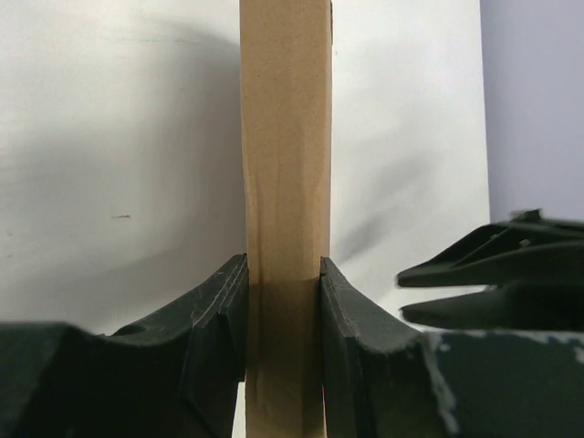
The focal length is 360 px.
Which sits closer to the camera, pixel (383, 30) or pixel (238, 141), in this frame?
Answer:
Should be pixel (238, 141).
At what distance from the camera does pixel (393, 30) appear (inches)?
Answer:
About 13.5 inches from the camera.
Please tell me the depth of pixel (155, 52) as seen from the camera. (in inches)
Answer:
7.0 inches.
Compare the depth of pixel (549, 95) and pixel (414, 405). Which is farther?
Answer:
Pixel (549, 95) sits farther back.
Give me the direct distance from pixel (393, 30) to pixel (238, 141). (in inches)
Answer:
Straight line: 8.9 inches.
